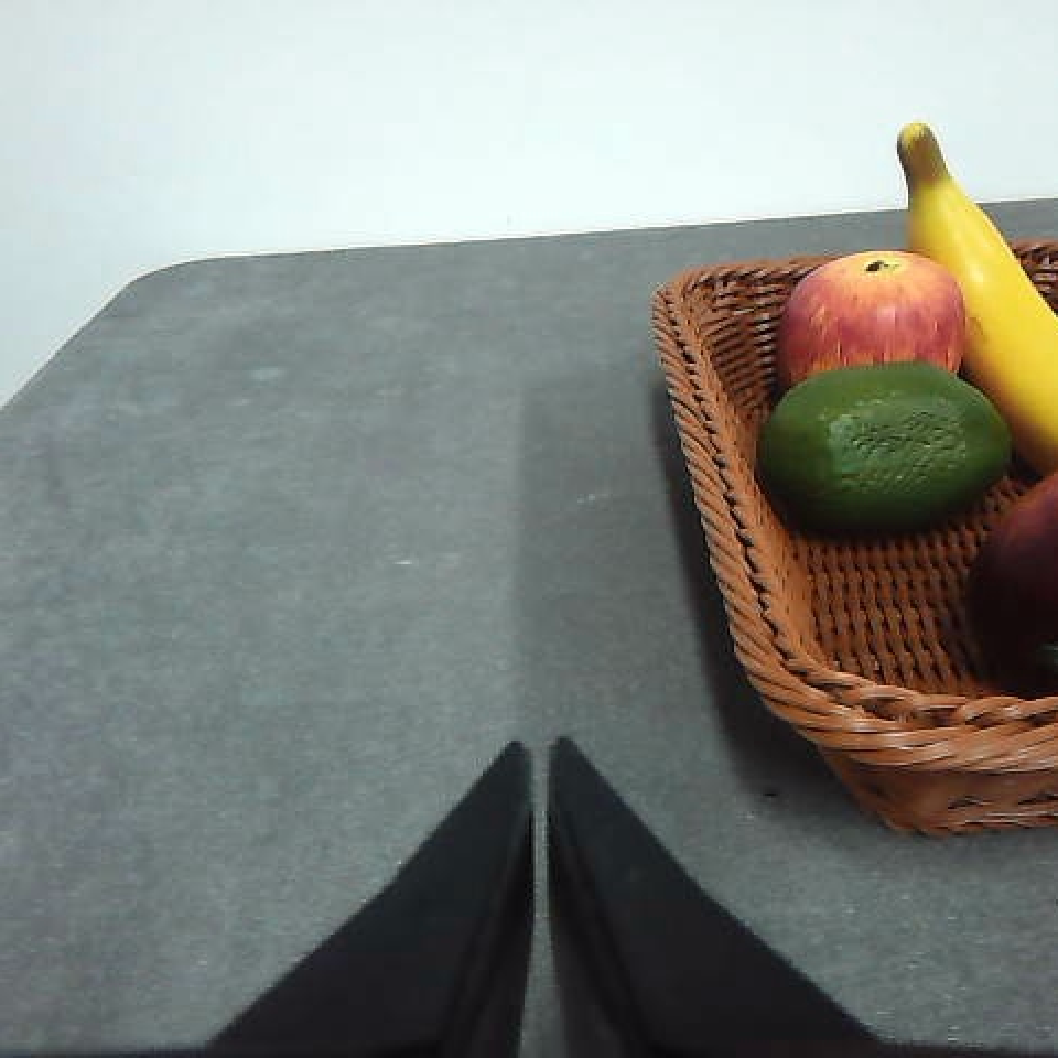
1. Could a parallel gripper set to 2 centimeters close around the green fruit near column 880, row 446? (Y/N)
N
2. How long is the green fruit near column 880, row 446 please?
Judging from the image, the green fruit near column 880, row 446 is about 8.0 centimeters long.
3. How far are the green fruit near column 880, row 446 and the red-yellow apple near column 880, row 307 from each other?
The red-yellow apple near column 880, row 307 lies at a distance from the green fruit near column 880, row 446 of about 7.3 centimeters.
